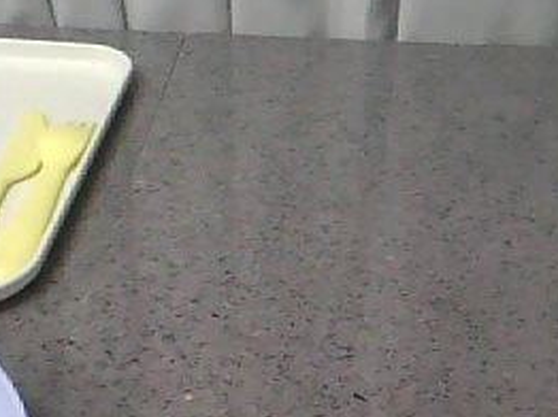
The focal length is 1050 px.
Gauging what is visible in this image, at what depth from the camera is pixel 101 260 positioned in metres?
0.482

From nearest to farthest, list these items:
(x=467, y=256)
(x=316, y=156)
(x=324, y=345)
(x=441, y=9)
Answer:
1. (x=324, y=345)
2. (x=467, y=256)
3. (x=316, y=156)
4. (x=441, y=9)

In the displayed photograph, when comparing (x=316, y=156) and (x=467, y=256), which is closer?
(x=467, y=256)

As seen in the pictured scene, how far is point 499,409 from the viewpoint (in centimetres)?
40.1

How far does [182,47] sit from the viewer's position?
0.685 meters

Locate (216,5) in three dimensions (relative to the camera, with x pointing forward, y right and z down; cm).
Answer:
(70.1, -4.1, -13.4)

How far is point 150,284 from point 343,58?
0.872 feet

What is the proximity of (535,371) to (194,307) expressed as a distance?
14.6 centimetres

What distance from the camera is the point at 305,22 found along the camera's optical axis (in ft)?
2.310

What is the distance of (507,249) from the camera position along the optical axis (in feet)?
1.623

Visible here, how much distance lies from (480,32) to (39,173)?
315 millimetres

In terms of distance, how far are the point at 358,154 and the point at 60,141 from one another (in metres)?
0.159

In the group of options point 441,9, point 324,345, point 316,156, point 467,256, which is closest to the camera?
point 324,345

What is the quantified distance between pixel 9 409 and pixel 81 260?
13.2 cm

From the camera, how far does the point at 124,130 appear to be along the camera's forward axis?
1.938ft

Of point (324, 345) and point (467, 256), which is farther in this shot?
point (467, 256)

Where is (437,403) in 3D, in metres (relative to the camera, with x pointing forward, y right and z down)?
(0.404, 0.062, 0.076)

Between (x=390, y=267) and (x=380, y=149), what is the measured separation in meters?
0.112

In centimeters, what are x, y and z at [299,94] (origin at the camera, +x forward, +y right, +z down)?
(63.3, 1.2, -6.8)

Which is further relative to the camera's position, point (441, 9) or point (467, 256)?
point (441, 9)

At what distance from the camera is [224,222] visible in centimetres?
51.2

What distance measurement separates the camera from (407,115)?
24.06 inches

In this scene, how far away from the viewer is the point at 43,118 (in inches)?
23.02
